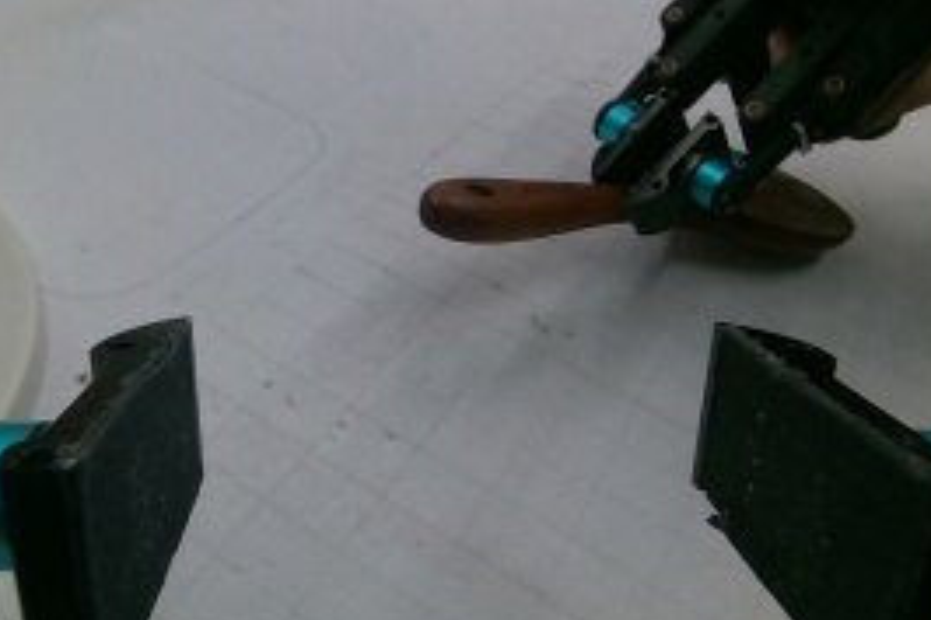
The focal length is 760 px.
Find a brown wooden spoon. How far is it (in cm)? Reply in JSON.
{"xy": [789, 218], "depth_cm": 29.6}
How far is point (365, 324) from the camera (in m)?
0.247
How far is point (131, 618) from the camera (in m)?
0.080
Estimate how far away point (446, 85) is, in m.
0.373
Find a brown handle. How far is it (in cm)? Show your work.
Location: (474, 208)
Edge pixels: (523, 180), (523, 239)
Span in pixels = 239 - 180 = 59 px
Physical span ≈ 1.8 cm
Distance from the camera = focal length * physical span / span in pixels = 760 * 1.8 / 59 = 23.2 cm
